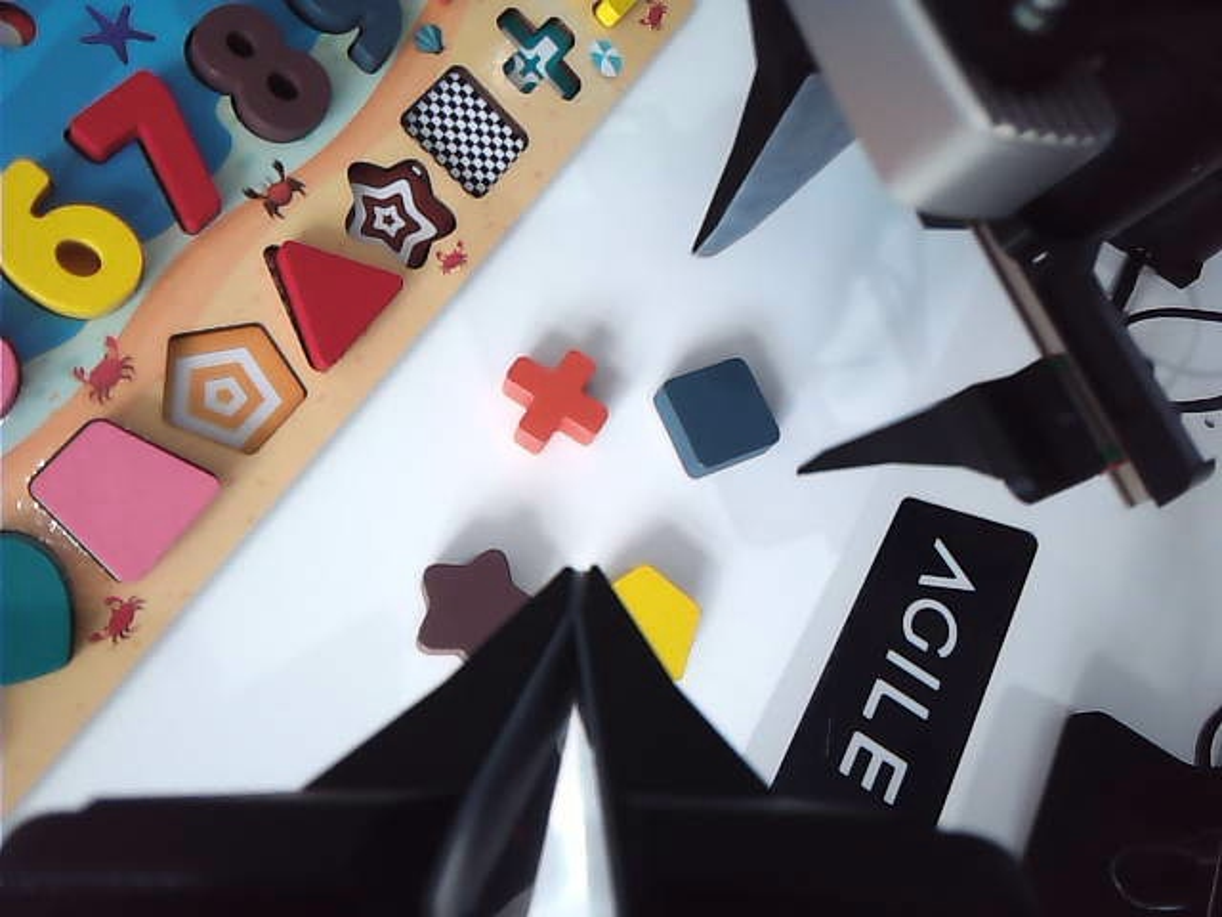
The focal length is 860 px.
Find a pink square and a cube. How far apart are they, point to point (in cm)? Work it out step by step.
Pink square: at (117, 499), depth ~ 25.6 cm
Cube: at (715, 413), depth ~ 33.1 cm
Gap across the image ~ 18.6 cm
Depth gap = 33.1 - 25.6 = 7.5 cm
Total distance = sqrt(gap across the image**2 + depth gap**2) = sqrt(18.6**2 + 7.5**2) = 20.1 cm
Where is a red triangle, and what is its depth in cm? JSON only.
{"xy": [335, 297], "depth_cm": 29.2}
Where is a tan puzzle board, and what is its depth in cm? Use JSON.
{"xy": [210, 514], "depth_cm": 27.2}
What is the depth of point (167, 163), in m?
0.27
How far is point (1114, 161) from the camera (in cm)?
16.7
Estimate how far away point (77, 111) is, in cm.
26.7
